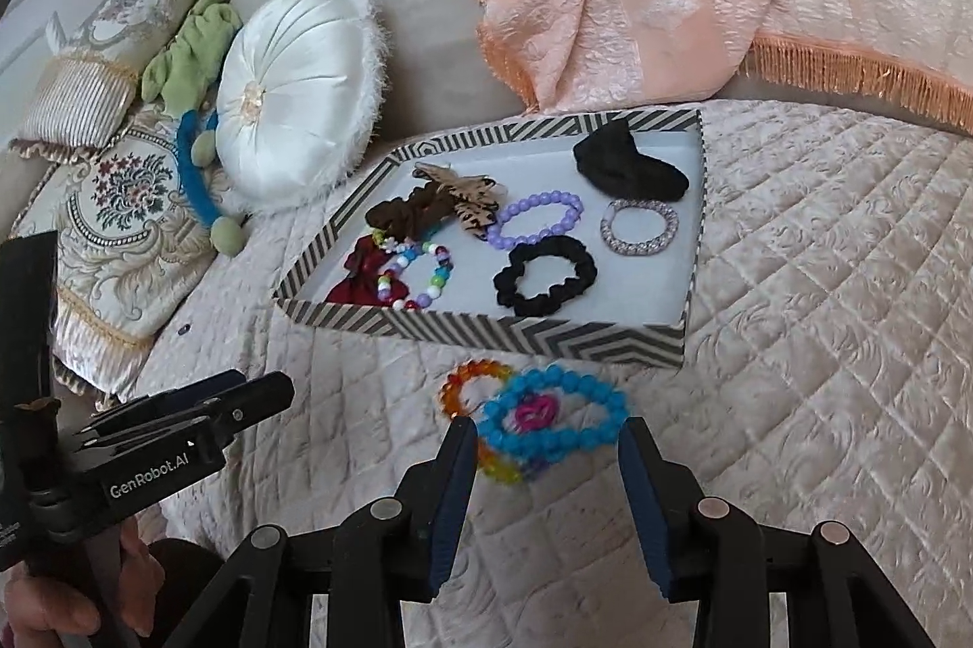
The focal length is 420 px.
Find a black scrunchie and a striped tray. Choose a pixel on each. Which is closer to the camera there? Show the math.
Black scrunchie: at (558, 244), depth ≈ 27.3 cm
Striped tray: at (543, 336), depth ≈ 21.0 cm
Comparison: 21.0 < 27.3
Answer: striped tray
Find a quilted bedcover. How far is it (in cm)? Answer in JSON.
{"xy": [881, 369], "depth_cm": 16.1}
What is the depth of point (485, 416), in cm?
20.9
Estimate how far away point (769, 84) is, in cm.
33.8
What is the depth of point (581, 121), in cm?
34.1
